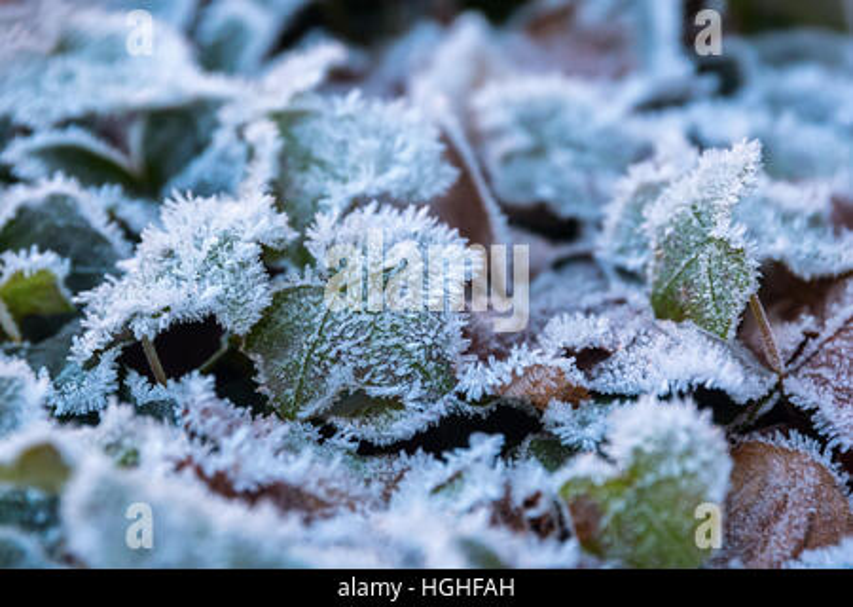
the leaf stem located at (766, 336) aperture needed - 2 mm
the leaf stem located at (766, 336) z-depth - 235 mm
